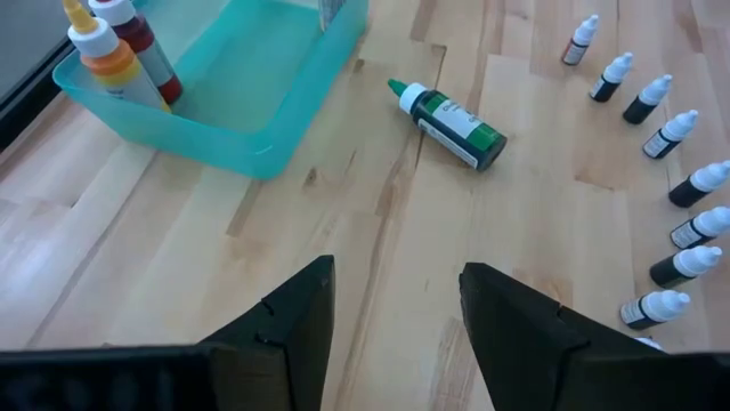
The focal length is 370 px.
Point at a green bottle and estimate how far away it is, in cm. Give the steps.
Location: (475, 142)
Endpoints: (430, 135), (455, 102)
Span in the image = √((455 - 430)² + (135 - 102)²) = 41 px
True span ≈ 3.3 cm
Distance from the camera = focal length · true span / span in the image = 370 · 3.3 / 41 = 29.8 cm
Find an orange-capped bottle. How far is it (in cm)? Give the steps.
Location: (110, 61)
Endpoints: (94, 73), (128, 45)
Span in the image = √((128 - 94)² + (73 - 45)²) = 44 px
True span ≈ 3.3 cm
Distance from the camera = focal length · true span / span in the image = 370 · 3.3 / 44 = 27.8 cm
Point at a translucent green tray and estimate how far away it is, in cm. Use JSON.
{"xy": [257, 61], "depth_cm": 38.4}
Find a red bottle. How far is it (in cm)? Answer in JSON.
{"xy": [120, 16], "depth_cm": 27.7}
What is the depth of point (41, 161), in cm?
32.1
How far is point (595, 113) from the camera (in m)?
0.347
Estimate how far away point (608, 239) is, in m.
0.284
